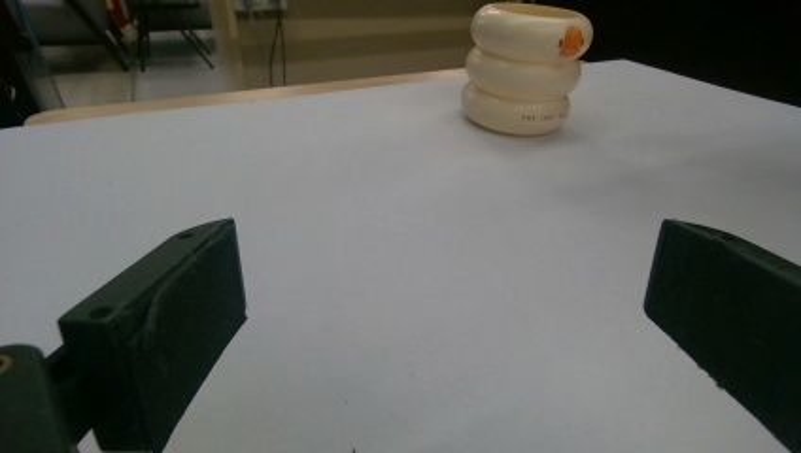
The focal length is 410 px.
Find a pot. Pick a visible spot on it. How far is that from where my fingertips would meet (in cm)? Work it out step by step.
Where the fingertips would meet: at (437, 234), depth ≈ 11.2 cm
Pot: at (528, 70), depth ≈ 33.8 cm
Ahead = object depth - fingertip depth = 33.8 - 11.2 = 22.6 cm
Right of the fingertips ≈ 9.5 cm
Down from the fingertips ≈ -13.1 cm
Total distance = √(ahead² + right² + down²) = √(22.6² + 9.5² + (-13.1)²) = 27.8 cm
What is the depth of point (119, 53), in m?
2.836
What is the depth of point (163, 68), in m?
2.801
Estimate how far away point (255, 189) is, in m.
0.273
